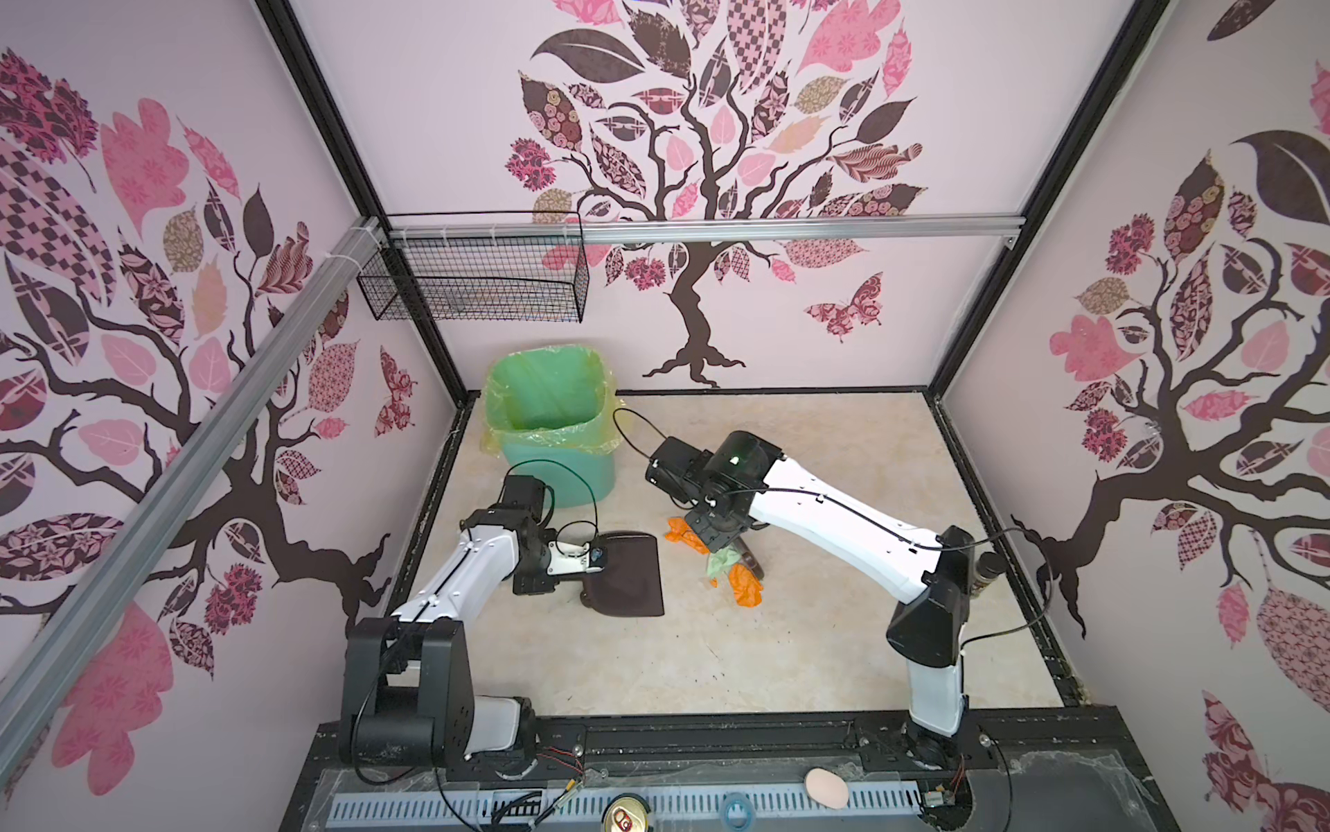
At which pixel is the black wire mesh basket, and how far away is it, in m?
(494, 268), 0.964 m
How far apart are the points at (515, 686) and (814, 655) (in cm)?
49.8
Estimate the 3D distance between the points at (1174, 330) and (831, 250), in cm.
54.2
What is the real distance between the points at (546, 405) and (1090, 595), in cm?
104.6
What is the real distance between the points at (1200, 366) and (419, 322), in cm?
129.9
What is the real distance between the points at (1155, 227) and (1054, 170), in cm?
21.7
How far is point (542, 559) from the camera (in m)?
0.76
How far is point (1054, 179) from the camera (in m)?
0.86
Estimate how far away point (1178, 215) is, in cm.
67.8
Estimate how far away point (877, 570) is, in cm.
49.0
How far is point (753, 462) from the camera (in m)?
0.53
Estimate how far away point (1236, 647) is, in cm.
62.2
